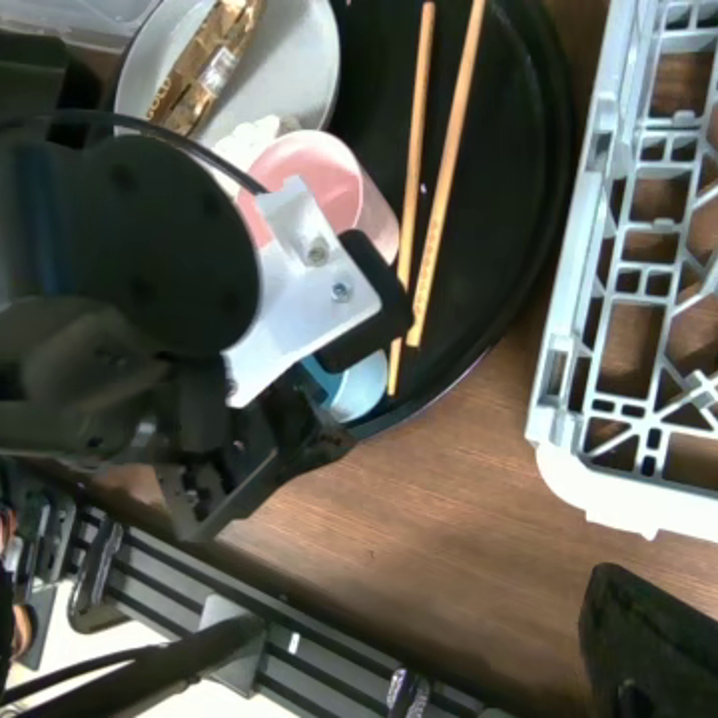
From what the wrist cam shows, up or down to be dead-on the pink cup at <324, 176>?

Up.

If the end effector travels 10 cm straight along where it's pointed, does it stop short of the pink cup at <324, 176>? Write 1 for yes and 0 for no.

1

Operator check: the pink cup at <324, 176> left or right of TCP?

Right.

